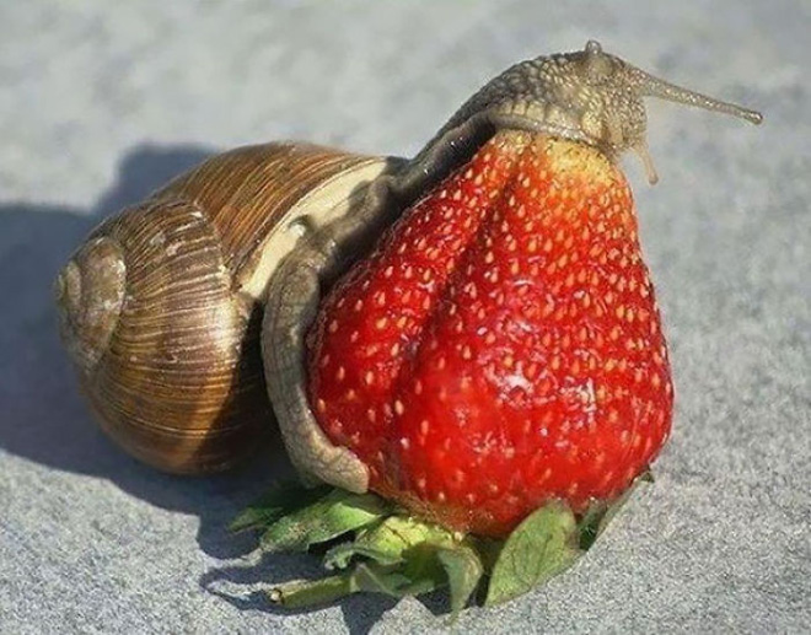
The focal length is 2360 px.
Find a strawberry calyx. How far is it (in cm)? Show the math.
Pixel: (414, 545)
Endpoints: (230, 527), (587, 549)
Apparent span = sqrt((587 - 230)^2 + (549 - 527)^2) = 358 px
Real span: about 3.8 cm
Distance = focal length * real span / apparent span = 2360 * 3.8 / 358 = 25.1 cm
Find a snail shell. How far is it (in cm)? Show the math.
Pixel: (195, 299)
Endpoints: (117, 441), (284, 144)
Apparent span = sqrt((284 - 117)^2 + (441 - 144)^2) = 341 px
Real span: about 3.9 cm
Distance = focal length * real span / apparent span = 2360 * 3.9 / 341 = 27.0 cm
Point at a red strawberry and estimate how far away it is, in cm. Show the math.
Pixel: (498, 342)
Endpoints: (420, 515), (586, 146)
Apparent span = sqrt((586 - 420)^2 + (515 - 146)^2) = 405 px
Real span: about 4.2 cm
Distance = focal length * real span / apparent span = 2360 * 4.2 / 405 = 24.5 cm
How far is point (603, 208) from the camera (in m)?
0.251
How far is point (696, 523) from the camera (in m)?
0.269
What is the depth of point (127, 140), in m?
0.354
